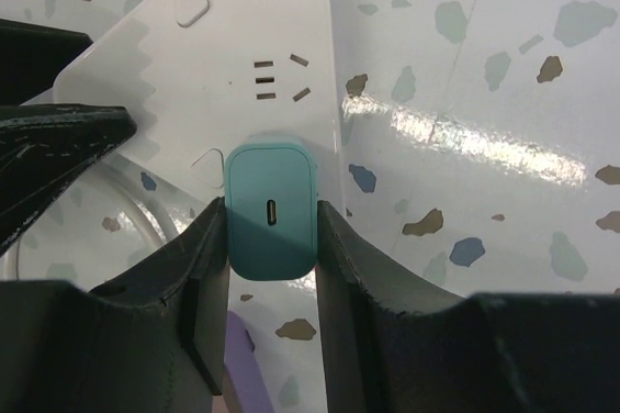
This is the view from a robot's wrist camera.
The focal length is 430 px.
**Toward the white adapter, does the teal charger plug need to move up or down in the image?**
up

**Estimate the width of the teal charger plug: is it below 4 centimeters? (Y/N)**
Y

